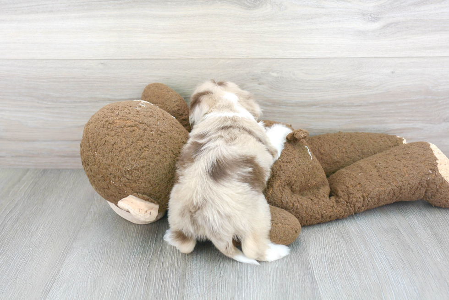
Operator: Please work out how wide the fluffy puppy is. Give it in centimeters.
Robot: The true width of the fluffy puppy is 13.5 centimetres.
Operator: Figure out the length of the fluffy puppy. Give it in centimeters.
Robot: From one end to the other, the fluffy puppy is roughly 25.0 centimetres.
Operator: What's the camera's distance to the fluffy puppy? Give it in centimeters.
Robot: The estimated depth of the fluffy puppy from the camera is 56.0 centimetres.
